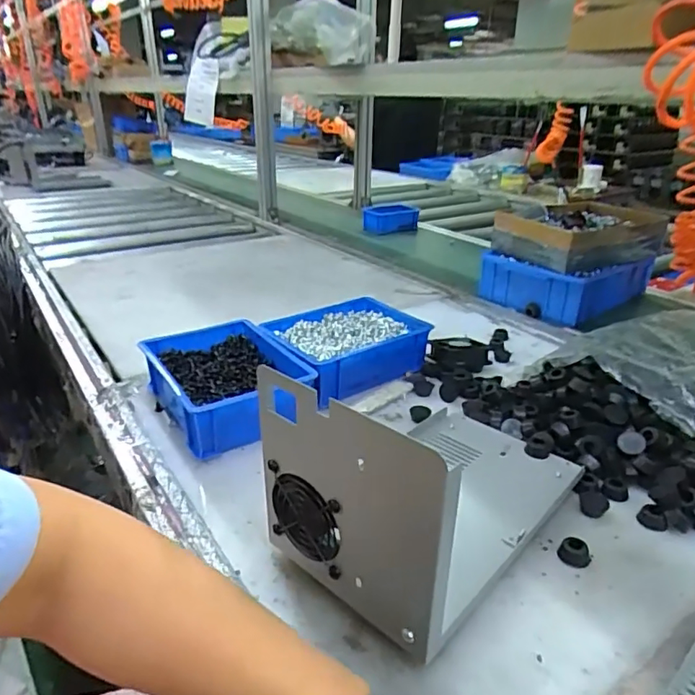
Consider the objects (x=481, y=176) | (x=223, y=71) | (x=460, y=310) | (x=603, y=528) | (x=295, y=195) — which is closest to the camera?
(x=603, y=528)

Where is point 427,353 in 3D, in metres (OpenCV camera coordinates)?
(0.114, 0.009, 0.769)

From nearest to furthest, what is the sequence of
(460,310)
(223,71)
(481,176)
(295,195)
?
1. (460,310)
2. (223,71)
3. (295,195)
4. (481,176)

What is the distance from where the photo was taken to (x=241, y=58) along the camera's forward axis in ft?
4.799

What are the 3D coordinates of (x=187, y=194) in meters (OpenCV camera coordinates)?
(-0.606, -0.582, 2.032)

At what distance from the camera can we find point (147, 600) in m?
0.275

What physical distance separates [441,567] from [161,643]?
15.4 cm

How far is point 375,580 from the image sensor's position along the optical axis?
13.95 inches

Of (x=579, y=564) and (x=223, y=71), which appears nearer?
(x=579, y=564)

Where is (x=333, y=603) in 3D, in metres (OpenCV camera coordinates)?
(-0.010, 0.187, 0.391)

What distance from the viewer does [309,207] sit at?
6.359 ft

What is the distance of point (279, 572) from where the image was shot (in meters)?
0.424

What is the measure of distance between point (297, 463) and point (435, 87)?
2.720ft

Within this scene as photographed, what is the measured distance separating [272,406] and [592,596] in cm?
28.3

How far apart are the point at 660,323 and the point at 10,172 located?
2.138 meters

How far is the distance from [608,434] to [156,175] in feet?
7.520

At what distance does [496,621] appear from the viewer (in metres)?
0.387

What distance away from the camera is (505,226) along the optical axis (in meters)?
0.981

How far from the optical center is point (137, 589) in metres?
0.277

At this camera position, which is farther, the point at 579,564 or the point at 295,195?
the point at 295,195

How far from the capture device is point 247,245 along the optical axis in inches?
53.16

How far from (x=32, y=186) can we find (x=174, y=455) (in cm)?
187.4

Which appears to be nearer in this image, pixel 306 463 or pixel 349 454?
pixel 349 454
